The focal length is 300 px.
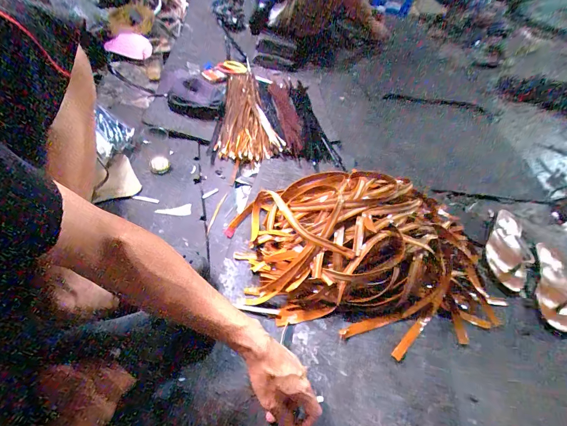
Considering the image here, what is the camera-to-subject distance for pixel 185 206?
71.2 cm

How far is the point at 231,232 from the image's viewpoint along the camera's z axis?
26.47 inches

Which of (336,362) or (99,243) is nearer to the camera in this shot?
(99,243)

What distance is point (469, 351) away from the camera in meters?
0.558

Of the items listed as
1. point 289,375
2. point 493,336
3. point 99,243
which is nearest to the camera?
point 99,243

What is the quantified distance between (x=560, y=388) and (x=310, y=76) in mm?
1194

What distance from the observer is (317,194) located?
643mm

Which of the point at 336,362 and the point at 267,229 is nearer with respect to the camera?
the point at 336,362

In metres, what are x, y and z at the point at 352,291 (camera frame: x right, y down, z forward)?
(0.124, 0.142, 0.546)

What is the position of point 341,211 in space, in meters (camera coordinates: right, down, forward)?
(0.110, -0.004, 0.573)

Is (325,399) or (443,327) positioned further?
(443,327)

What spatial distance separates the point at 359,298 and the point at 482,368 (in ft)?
0.840

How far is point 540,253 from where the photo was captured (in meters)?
0.737

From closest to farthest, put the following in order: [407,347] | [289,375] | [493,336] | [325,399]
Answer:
[289,375]
[325,399]
[407,347]
[493,336]

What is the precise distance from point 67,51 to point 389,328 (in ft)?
1.963

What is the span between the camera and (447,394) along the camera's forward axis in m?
0.485

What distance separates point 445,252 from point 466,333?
6.11 inches

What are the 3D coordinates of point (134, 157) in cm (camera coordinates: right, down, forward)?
(-38.1, -14.1, 77.3)

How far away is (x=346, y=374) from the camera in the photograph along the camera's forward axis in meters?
0.499

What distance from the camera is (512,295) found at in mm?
657

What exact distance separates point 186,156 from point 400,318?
2.182 feet

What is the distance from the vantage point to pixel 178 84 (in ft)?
3.525

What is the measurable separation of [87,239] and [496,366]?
69.8 centimetres
